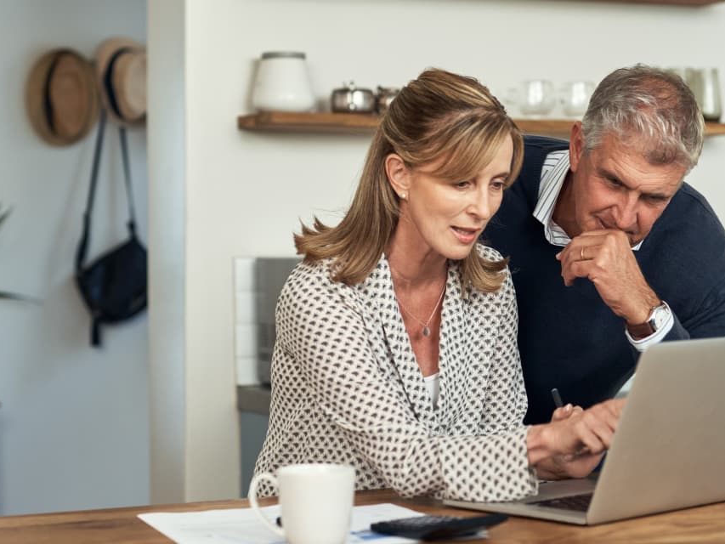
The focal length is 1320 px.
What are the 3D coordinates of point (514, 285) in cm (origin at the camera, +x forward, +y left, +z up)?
(233, -27, -2)

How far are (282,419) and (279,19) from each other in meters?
1.77

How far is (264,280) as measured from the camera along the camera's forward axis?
3.39m

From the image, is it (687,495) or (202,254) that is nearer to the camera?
(687,495)

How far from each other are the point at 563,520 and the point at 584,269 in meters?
0.49

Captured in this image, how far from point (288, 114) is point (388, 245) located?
1.44 metres

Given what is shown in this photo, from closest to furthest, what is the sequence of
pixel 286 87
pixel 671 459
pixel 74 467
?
pixel 671 459 → pixel 286 87 → pixel 74 467

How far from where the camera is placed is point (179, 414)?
3486mm

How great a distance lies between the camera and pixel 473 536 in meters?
1.46

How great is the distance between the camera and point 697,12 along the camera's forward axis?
3897 mm

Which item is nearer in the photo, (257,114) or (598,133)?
(598,133)

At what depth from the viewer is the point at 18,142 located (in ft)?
15.3

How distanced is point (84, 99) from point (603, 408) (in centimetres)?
341

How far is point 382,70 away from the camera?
3.55 m

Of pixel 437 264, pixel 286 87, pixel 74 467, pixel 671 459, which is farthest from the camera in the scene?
pixel 74 467

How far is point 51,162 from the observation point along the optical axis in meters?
4.73

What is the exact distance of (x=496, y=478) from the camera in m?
1.62

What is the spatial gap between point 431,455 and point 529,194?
80 centimetres

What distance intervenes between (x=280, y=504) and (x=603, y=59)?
2.67m

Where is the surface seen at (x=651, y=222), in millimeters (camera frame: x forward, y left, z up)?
(2041, -450, 77)

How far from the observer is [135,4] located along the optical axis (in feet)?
15.9

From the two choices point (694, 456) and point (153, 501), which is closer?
point (694, 456)

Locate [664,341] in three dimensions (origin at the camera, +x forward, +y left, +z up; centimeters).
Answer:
(194, -45, -10)
